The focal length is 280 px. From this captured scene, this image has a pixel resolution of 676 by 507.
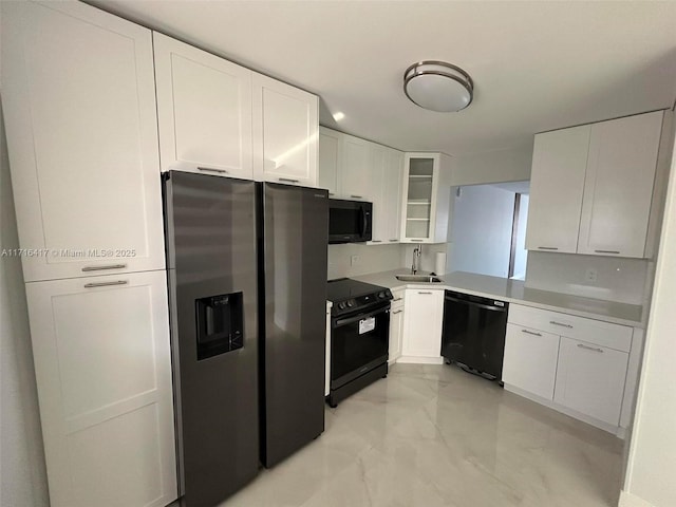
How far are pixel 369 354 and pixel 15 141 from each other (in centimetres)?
257

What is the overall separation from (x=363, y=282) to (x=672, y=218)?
2173mm

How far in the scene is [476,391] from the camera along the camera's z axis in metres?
2.70

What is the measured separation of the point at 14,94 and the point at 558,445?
3556 millimetres

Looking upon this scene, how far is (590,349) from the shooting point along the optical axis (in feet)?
7.14

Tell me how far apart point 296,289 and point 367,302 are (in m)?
0.94

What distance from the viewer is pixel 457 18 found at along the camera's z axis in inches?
45.9

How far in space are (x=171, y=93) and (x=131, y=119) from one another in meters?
0.23

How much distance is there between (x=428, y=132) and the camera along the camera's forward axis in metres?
2.64

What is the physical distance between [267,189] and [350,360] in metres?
1.66

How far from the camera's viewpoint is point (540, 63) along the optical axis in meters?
1.46

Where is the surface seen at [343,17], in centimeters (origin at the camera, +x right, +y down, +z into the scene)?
(2, -99, 118)

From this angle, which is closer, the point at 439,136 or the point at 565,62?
the point at 565,62

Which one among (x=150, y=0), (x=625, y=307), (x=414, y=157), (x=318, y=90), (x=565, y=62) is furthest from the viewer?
(x=414, y=157)

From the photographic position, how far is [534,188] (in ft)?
8.46

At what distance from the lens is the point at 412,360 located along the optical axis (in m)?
3.19

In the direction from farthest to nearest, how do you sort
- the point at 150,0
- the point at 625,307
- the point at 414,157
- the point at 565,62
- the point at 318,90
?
the point at 414,157, the point at 625,307, the point at 318,90, the point at 565,62, the point at 150,0

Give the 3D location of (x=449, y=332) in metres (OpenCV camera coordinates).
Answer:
(1.19, 0.84, 3.02)

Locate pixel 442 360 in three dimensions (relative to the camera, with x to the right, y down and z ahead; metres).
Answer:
(1.17, 1.20, 3.17)

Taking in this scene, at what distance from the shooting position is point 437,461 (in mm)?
1903

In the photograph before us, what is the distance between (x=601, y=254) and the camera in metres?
2.27

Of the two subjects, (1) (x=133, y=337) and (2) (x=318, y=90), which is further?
(2) (x=318, y=90)

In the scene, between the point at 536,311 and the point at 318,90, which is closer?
the point at 318,90
